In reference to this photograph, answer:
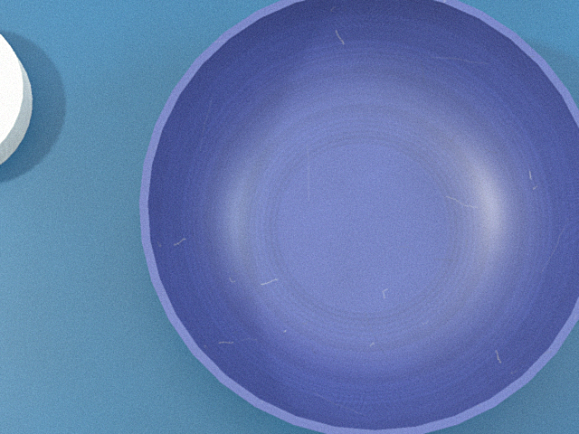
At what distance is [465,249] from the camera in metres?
0.48

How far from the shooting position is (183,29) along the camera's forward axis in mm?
501

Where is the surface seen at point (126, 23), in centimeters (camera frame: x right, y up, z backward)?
(-6.5, 7.7, -50.2)

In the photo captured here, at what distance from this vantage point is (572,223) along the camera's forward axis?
453 millimetres

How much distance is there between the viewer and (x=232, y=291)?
0.47 m

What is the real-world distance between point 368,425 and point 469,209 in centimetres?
10.0

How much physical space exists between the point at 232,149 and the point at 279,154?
0.02m

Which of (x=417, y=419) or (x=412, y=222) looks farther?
(x=412, y=222)

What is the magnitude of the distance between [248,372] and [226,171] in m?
0.08

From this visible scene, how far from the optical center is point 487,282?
473 millimetres

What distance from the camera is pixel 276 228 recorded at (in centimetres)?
48.2

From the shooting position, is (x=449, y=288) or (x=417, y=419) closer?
(x=417, y=419)

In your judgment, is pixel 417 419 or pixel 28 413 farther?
pixel 28 413

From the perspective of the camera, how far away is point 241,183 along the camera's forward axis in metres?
0.48

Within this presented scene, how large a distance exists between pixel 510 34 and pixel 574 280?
0.297 feet

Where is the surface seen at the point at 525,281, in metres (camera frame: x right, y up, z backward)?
(0.087, -0.024, -0.464)

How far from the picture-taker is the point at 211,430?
1.547ft

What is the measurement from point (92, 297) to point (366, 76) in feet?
0.45

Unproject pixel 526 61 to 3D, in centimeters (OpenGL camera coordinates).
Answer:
(8.5, 5.6, -45.1)

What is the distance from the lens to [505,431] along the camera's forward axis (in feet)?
1.55

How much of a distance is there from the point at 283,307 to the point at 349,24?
0.11 metres
